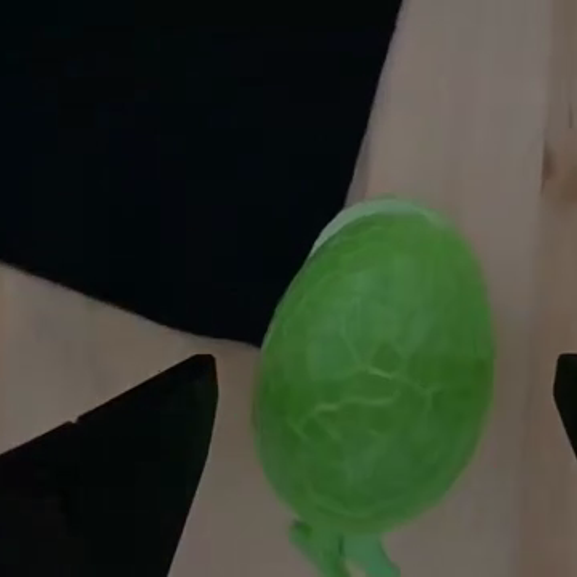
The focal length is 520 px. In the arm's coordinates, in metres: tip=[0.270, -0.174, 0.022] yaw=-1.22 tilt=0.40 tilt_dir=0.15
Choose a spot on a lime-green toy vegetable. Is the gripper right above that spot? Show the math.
Lime-green toy vegetable: at (377, 390)
Where the gripper would land: (392, 383)
Offset right in the picture ≈ -0.004 m
Offset up in the picture ≈ -0.001 m
Picture right, in the arm's axes = (cos(yaw), sin(yaw)) = (cos(-1.22), sin(-1.22)) = (0.344, -0.939)
Picture up, in the arm's axes = (-sin(yaw), cos(yaw)) = (0.939, 0.344)
Move = offset right · picture right + offset up · picture up = -0.004 · (0.344, -0.939) + (-0.001) · (0.939, 0.344) = (-0.002, 0.003) m
Goal = tip + move = (0.270, -0.174) + (-0.002, 0.003) = (0.268, -0.171) m
Distance to move = √((-0.002)² + 0.003²) = 0.004 m
Lined up (within 0.02 m)? 0.004 < 0.02, so yes
